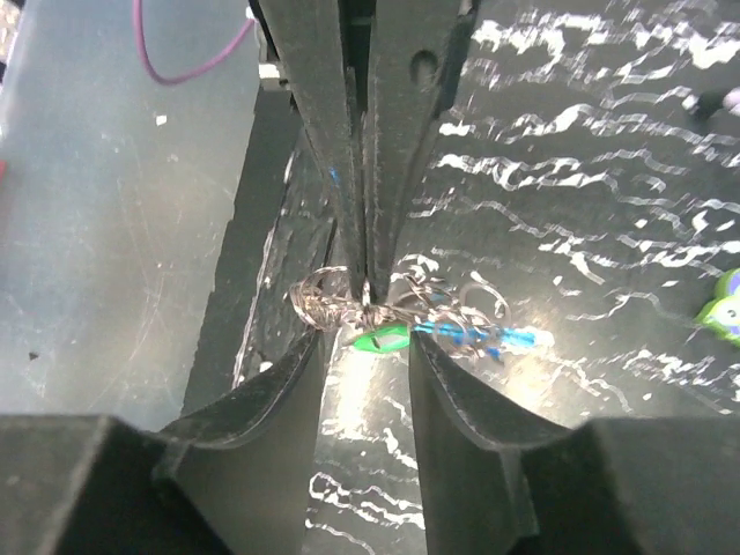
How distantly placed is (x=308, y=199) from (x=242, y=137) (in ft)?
0.365

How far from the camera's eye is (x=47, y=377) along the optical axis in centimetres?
53.2

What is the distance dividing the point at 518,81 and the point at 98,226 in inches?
19.78

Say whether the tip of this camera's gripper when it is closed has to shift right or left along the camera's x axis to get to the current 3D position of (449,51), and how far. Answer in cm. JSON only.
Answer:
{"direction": "right", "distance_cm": 2.2}

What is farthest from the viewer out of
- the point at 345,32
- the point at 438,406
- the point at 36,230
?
the point at 36,230

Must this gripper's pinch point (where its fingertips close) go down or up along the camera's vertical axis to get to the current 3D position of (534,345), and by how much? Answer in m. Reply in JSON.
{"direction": "down", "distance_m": 0.039}

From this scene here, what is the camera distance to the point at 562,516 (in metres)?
0.042

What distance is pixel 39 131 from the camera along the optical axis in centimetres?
57.9

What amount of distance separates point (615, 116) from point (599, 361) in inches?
9.17

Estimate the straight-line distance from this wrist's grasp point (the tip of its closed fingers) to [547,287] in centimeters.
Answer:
32.3

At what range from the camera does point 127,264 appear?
52.6cm

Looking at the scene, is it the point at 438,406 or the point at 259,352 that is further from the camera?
the point at 259,352

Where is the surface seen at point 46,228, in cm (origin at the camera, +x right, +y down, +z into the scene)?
(-40.3, -6.7, 55.8)

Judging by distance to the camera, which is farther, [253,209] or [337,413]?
[253,209]

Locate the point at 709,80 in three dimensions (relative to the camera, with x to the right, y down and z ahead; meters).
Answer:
(0.314, -0.187, 0.415)

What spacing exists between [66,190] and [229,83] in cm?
24.6

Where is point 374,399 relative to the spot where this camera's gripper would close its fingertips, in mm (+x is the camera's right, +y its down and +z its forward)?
(5, 96, 298)

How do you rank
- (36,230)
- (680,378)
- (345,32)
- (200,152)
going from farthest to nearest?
1. (36,230)
2. (200,152)
3. (680,378)
4. (345,32)

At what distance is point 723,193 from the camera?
402mm

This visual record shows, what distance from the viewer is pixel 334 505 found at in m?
0.443

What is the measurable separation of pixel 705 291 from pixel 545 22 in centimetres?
30.2

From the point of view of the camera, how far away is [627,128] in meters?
0.426

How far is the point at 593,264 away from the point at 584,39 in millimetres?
225

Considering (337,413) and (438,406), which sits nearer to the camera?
(438,406)

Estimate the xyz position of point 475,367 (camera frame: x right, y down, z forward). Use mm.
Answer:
(100, 81, 430)

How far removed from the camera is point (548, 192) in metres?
0.435

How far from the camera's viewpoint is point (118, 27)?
0.571 meters
